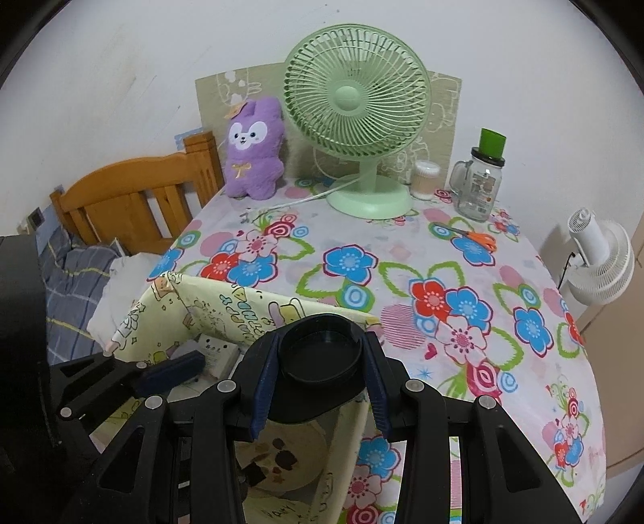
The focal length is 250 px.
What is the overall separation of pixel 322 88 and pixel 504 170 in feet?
1.665

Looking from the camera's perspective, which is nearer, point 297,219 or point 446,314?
point 446,314

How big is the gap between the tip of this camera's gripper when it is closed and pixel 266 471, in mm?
116

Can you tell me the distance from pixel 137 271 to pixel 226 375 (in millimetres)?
404

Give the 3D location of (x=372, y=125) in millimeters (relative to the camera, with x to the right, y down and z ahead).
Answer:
(70, -199, 279)

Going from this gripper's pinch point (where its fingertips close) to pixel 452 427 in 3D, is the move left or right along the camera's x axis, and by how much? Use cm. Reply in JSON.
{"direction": "right", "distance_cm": 4.3}

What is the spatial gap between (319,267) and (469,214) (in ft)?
1.090

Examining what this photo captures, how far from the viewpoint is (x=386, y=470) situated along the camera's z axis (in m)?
0.159

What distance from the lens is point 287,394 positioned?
0.108m

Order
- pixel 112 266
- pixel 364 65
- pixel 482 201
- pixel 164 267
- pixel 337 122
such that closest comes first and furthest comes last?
pixel 364 65, pixel 337 122, pixel 164 267, pixel 482 201, pixel 112 266

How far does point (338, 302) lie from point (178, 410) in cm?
23.9

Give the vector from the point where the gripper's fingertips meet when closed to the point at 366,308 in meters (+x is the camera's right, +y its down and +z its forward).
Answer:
(0.054, 0.002, 0.157)

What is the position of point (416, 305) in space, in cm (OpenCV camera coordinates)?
(11.8, 3.6, 28.7)

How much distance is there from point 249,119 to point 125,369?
0.489 m

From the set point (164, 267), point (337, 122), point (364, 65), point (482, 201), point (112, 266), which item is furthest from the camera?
point (112, 266)

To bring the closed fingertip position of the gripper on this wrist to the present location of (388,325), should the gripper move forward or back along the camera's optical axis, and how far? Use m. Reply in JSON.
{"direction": "forward", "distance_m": 0.140}

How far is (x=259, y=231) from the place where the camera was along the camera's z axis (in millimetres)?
407

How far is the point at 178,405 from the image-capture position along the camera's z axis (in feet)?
0.225

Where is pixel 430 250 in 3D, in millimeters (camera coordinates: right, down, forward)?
(173, -40, 362)

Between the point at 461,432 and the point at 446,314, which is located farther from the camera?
the point at 446,314

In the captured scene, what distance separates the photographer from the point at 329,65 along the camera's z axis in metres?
0.235

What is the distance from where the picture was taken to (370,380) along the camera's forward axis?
91 millimetres

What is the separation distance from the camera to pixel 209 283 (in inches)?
7.40

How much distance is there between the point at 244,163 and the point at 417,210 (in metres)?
0.354

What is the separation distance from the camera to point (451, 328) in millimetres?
259

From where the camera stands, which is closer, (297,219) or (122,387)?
(122,387)

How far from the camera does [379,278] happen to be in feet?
1.054
